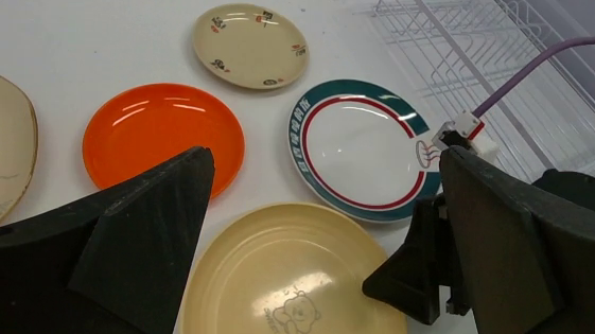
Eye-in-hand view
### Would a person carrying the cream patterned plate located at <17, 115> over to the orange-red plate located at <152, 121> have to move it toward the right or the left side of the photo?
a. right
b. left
a

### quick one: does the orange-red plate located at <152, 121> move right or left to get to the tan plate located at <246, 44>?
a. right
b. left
a

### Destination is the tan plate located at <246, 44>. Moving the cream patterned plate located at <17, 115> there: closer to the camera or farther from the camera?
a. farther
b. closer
a

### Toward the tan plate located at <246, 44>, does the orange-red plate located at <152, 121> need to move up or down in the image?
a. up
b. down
a

